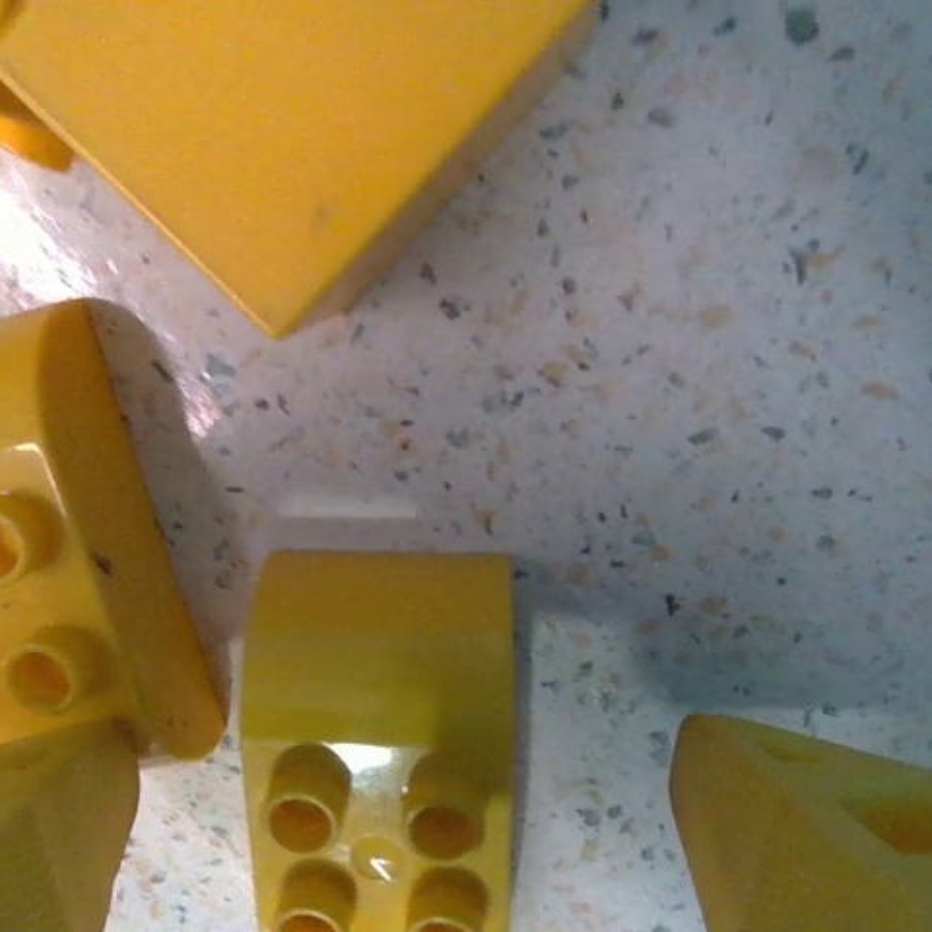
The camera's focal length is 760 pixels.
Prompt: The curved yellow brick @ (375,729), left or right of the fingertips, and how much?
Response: Probably 0.3 centimetres left.

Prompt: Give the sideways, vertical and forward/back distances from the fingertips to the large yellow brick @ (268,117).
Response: That's 1.0 centimetres left, 7.1 centimetres up and 0.4 centimetres back.

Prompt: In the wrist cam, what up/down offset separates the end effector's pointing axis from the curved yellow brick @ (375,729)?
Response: 0.8 centimetres up in the tool frame.

